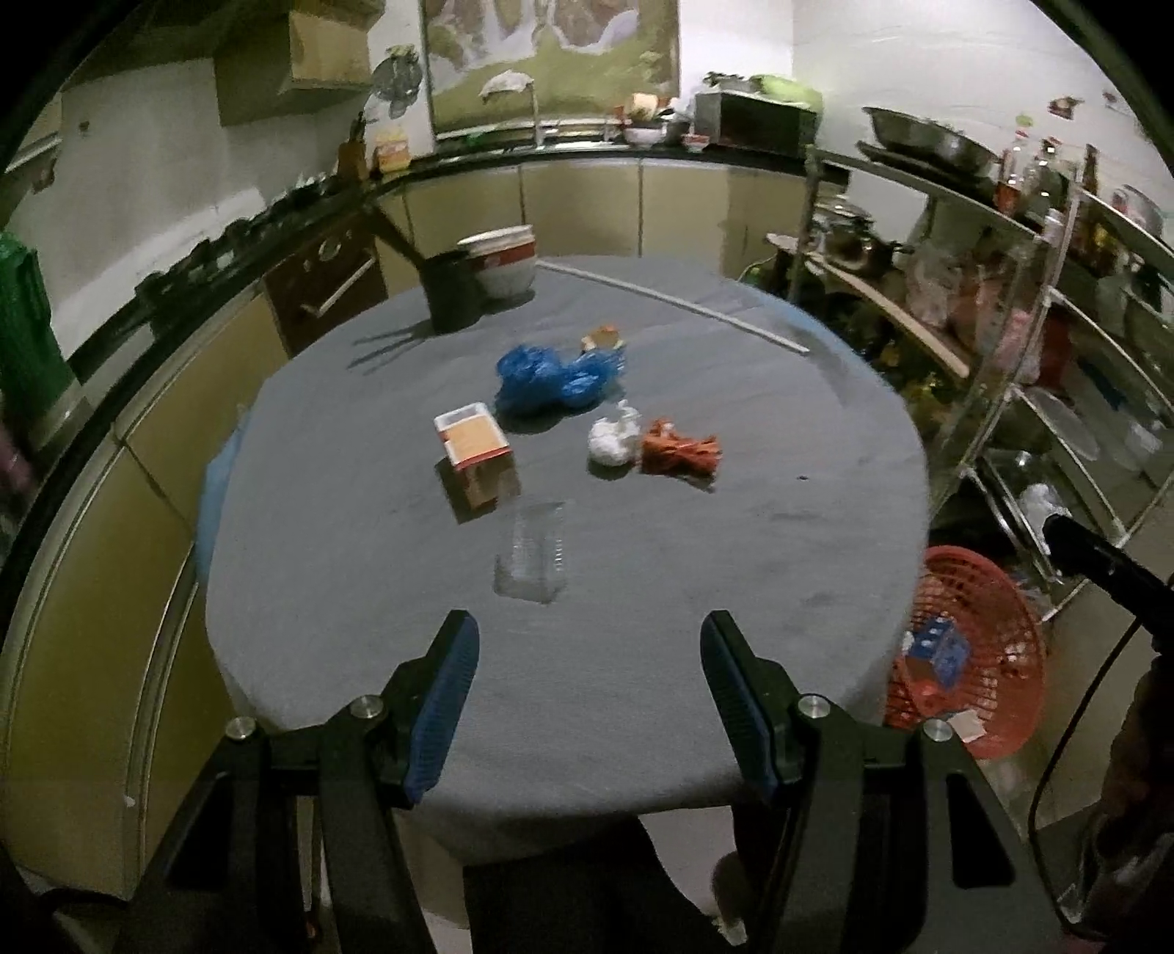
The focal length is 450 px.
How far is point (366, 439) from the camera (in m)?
0.427
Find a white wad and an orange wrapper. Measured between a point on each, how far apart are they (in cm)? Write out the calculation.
White wad: pixel (612, 442), depth ≈ 37.1 cm
Orange wrapper: pixel (678, 456), depth ≈ 37.3 cm
Offset across the image ≈ 5.7 cm
Depth offset = 37.3 − 37.1 = 0.2 cm
Total distance = √(offset across the image² + depth offset²) = √(5.7² + 0.2²) = 5.7 cm
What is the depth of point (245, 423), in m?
0.471
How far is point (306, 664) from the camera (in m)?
0.267
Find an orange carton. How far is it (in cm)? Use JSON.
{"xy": [476, 456], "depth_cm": 33.7}
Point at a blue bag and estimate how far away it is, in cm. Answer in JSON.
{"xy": [558, 375], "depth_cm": 40.8}
